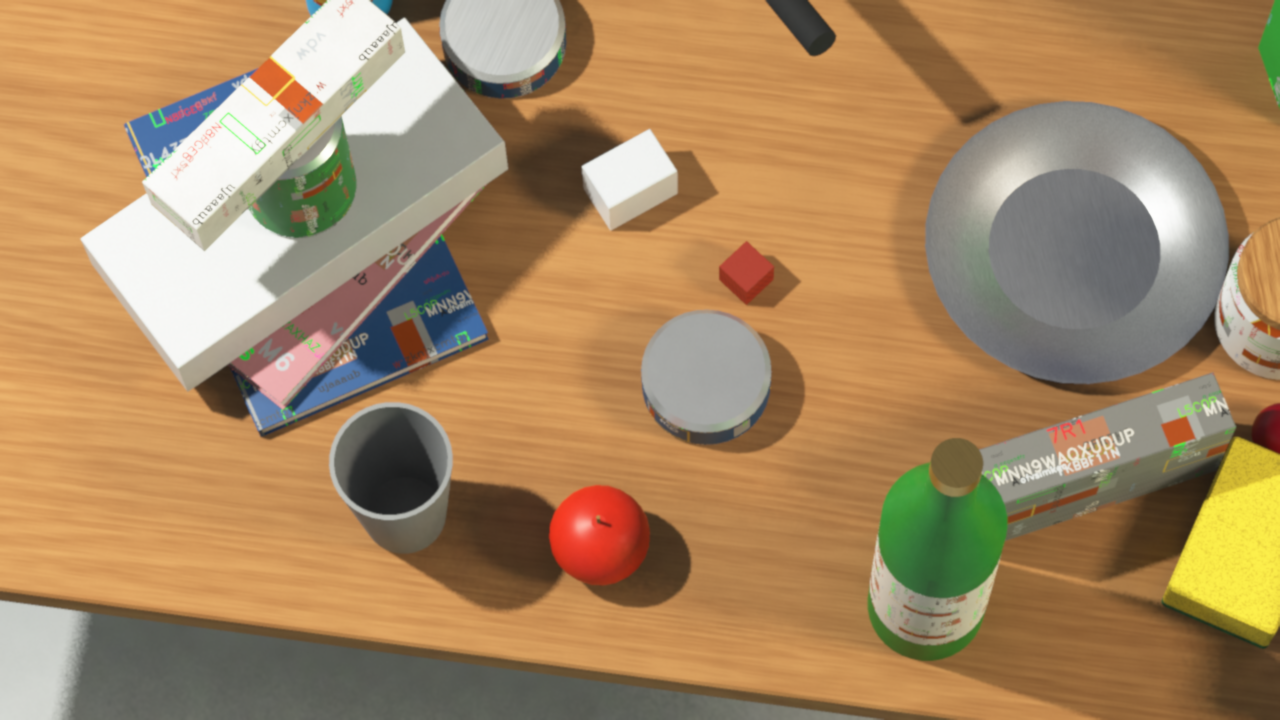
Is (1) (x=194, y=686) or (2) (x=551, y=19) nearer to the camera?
(2) (x=551, y=19)

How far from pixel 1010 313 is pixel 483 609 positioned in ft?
1.315

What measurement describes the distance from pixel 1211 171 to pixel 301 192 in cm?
62.1

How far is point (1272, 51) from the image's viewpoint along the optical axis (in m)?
2.455

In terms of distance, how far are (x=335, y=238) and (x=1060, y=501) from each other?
19.60 inches

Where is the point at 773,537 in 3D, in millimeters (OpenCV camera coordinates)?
(87, 116, 2381)

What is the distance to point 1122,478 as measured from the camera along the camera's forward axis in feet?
7.640

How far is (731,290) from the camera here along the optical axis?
2435mm

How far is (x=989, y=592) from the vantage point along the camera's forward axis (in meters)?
2.273

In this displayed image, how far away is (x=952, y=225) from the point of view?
2436 mm

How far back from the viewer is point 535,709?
308.8 centimetres

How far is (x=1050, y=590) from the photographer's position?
2.366 meters

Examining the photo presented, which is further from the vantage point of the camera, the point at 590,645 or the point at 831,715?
the point at 831,715

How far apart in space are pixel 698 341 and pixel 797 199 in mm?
137

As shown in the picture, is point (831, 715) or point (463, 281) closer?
point (463, 281)

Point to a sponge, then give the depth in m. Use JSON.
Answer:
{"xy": [1235, 550], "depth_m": 2.331}

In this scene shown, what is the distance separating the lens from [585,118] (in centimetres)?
248.1

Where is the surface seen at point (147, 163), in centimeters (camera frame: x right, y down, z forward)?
(-33.2, -13.2, 245.9)
